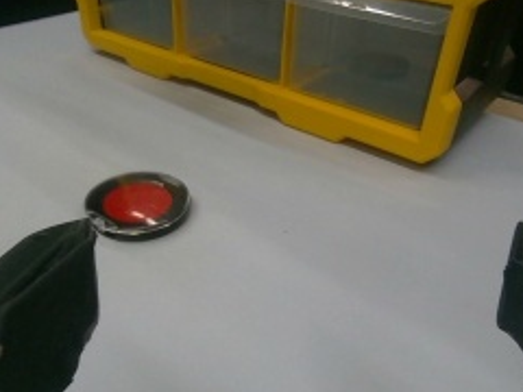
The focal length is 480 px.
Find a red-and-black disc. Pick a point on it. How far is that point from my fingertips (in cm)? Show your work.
Where the fingertips would meet: pixel (287, 245), depth ≈ 11.2 cm
Red-and-black disc: pixel (136, 205), depth ≈ 27.8 cm
Forward = object depth - fingertip depth = 27.8 - 11.2 = 16.6 cm
Right of the fingertips ≈ -7.5 cm
Down from the fingertips ≈ -1.3 cm
Straight-line distance = √(forward² + right² + down²) = √(16.6² + (-7.5)² + (-1.3)²) = 18.3 cm
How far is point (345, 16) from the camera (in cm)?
32.1
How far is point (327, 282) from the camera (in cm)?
24.2
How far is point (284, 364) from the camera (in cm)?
20.1
